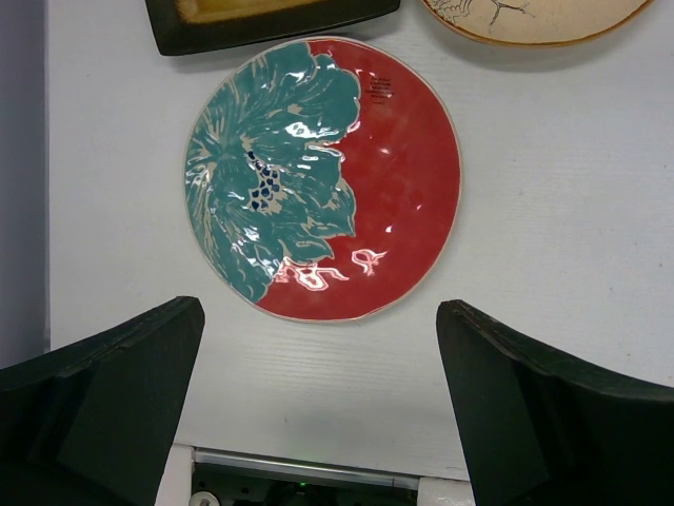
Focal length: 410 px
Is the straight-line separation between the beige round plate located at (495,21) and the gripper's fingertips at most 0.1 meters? no
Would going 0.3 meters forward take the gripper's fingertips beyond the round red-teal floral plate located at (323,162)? yes
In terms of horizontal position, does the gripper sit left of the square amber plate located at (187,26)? no
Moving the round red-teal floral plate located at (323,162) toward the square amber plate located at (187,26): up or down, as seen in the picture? up
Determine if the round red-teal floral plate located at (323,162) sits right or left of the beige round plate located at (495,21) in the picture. left
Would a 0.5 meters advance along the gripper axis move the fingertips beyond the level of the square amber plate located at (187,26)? yes
